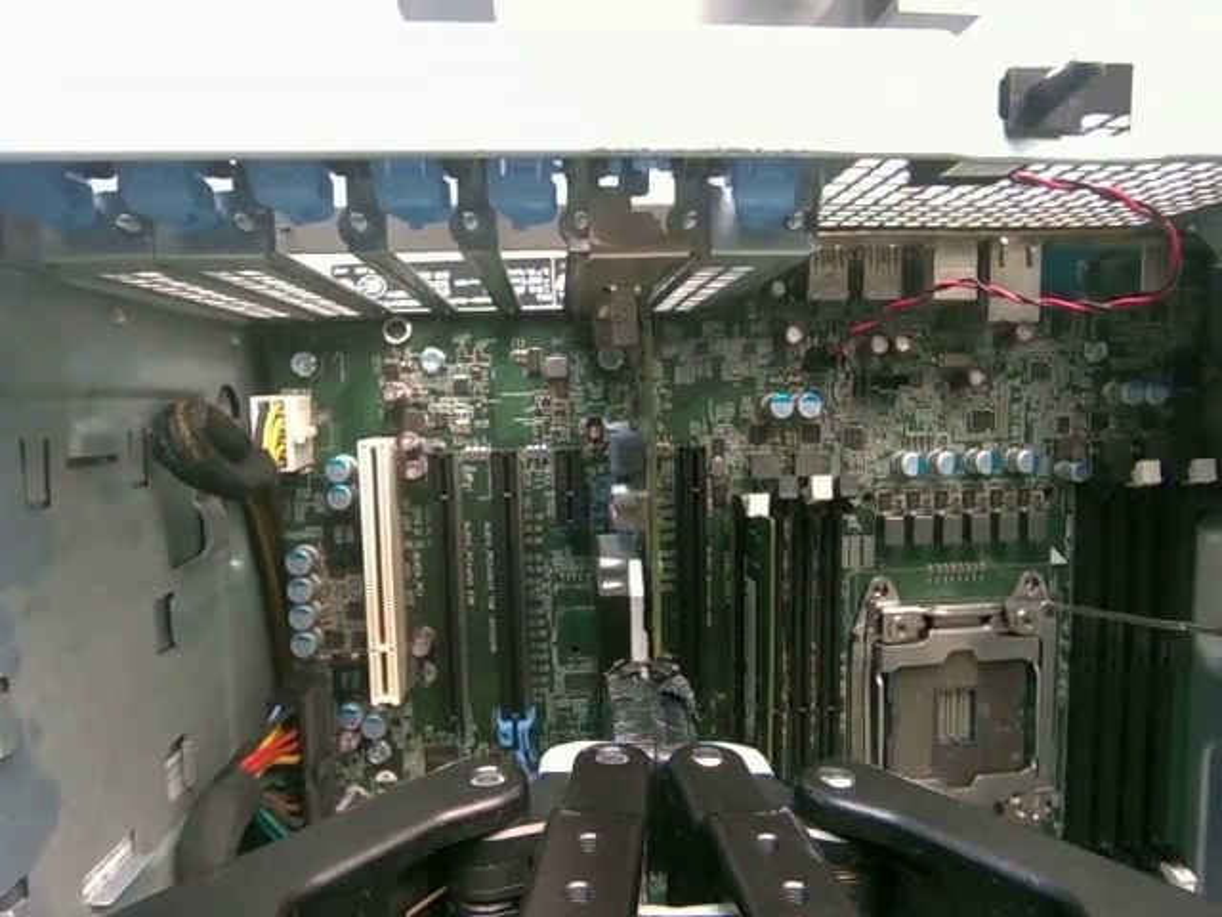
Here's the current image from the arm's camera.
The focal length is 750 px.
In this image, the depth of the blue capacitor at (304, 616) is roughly 243mm.
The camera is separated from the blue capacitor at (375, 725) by 248mm.
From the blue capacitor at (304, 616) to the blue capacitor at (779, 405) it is 170mm.
